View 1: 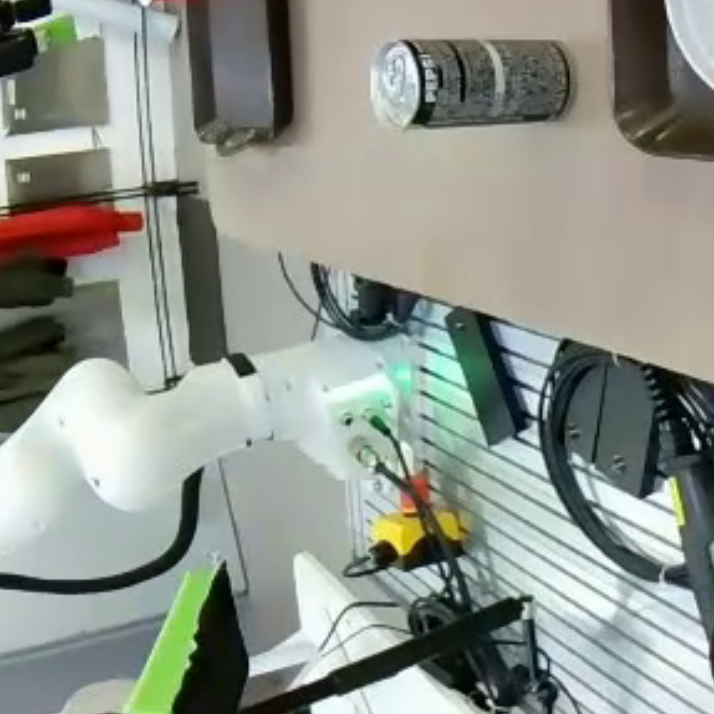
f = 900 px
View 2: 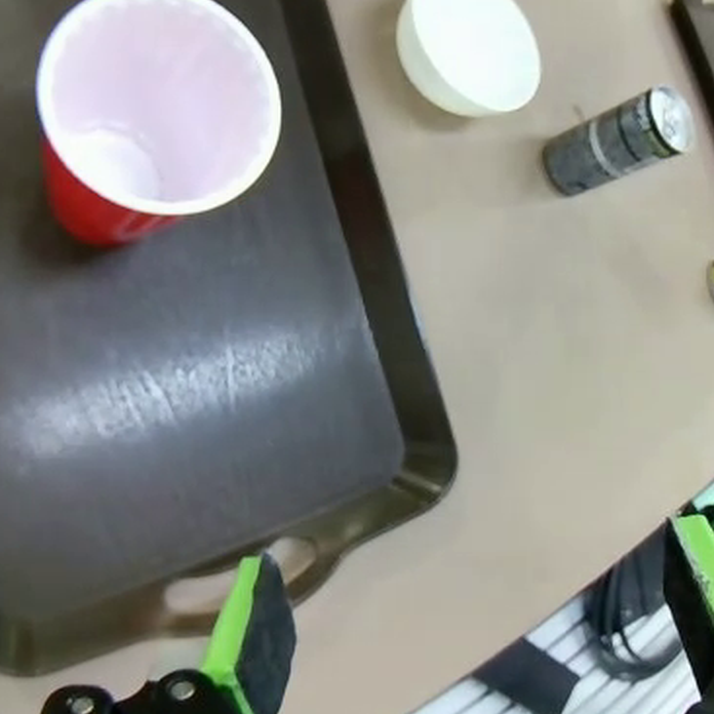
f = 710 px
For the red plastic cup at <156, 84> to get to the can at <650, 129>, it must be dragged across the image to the right.
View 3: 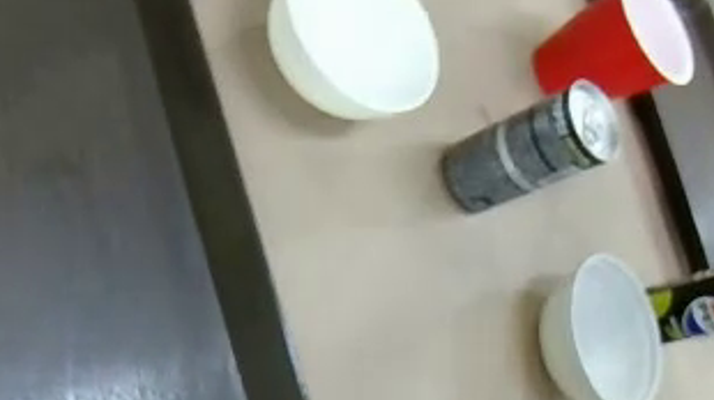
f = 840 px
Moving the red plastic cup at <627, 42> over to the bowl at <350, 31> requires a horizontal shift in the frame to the left.
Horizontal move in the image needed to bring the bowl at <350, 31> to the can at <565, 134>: right.
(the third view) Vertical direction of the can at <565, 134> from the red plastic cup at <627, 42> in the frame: down
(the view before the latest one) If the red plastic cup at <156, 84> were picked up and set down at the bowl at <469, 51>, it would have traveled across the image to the right.
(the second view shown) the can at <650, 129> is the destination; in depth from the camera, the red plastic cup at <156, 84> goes farther
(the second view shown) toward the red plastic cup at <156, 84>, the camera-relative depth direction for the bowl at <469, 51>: closer
